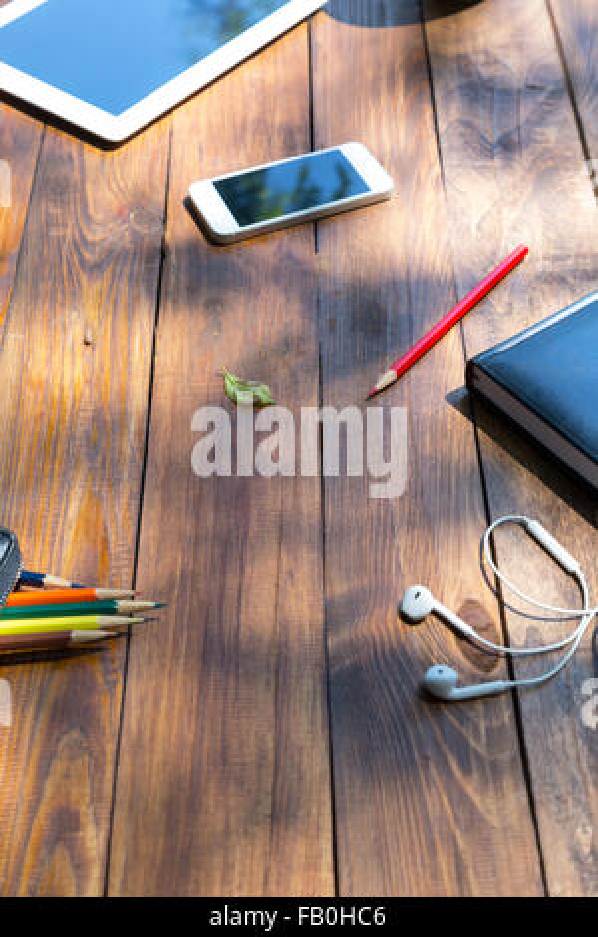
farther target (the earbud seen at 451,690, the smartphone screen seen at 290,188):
smartphone screen
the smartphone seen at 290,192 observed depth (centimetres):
94.0
